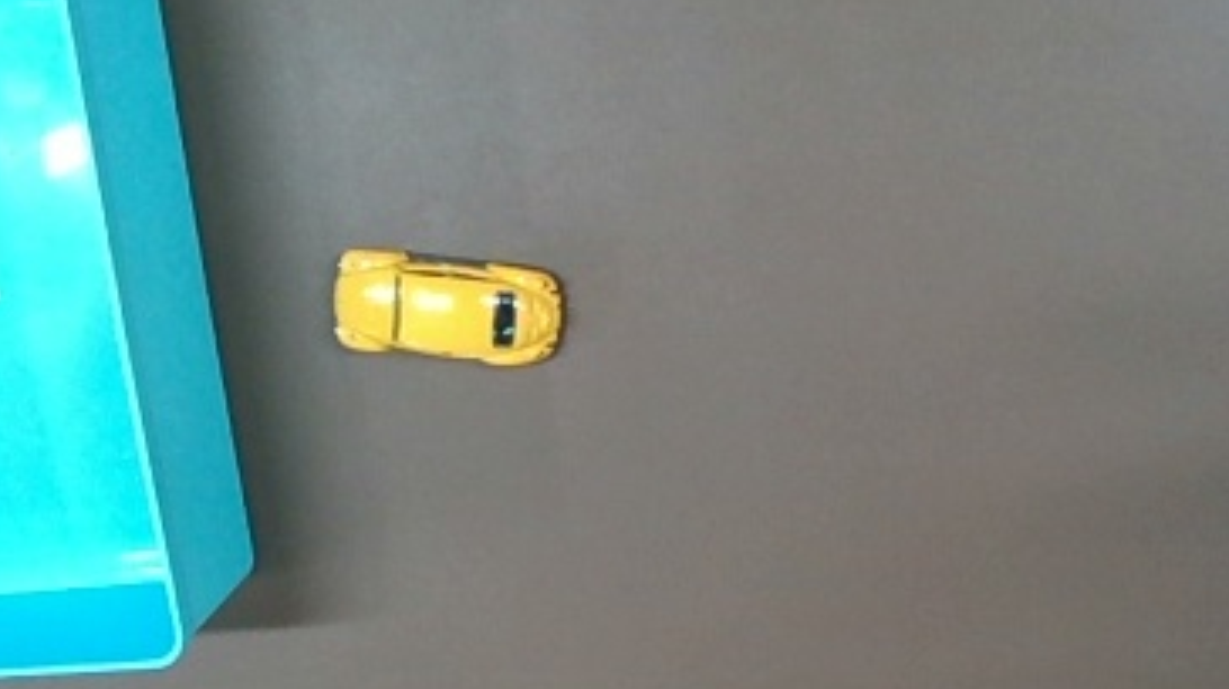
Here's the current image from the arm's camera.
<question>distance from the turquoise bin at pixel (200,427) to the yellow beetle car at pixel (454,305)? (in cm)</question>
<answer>The distance is about 12.7 cm.</answer>
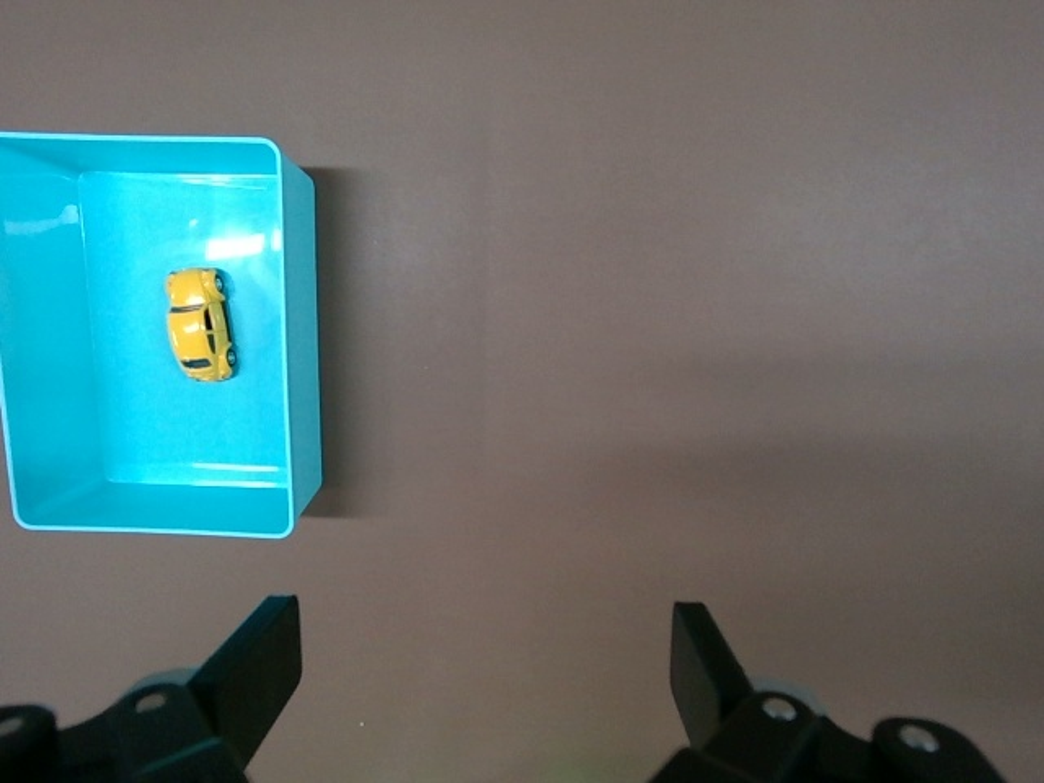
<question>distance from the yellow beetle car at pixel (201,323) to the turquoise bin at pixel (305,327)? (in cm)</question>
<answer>The distance is about 9.4 cm.</answer>
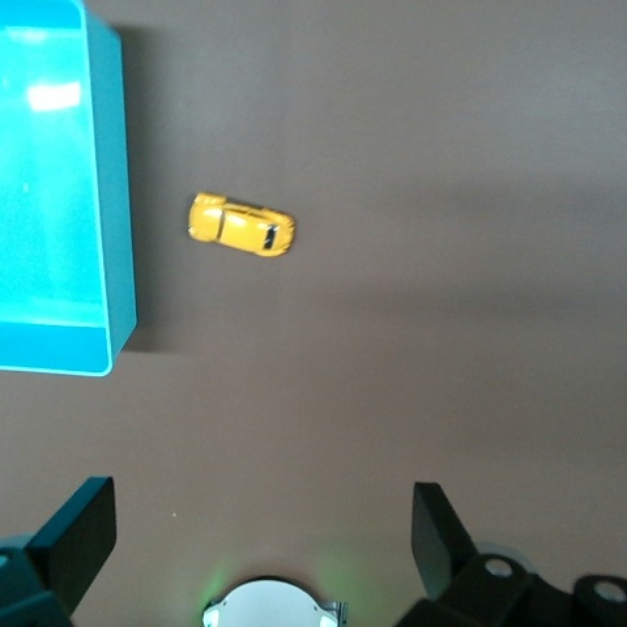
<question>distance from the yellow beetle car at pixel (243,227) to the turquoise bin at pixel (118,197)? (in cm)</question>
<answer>The distance is about 12.5 cm.</answer>
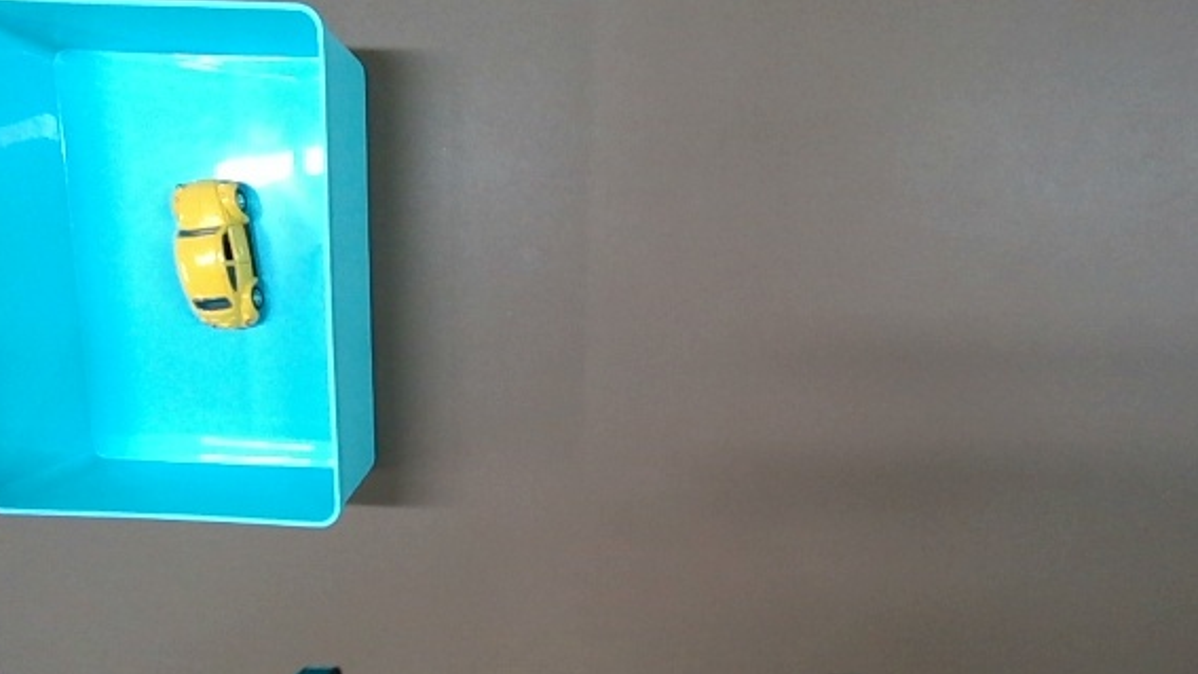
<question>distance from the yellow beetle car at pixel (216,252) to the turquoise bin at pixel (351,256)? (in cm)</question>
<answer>The distance is about 9.8 cm.</answer>
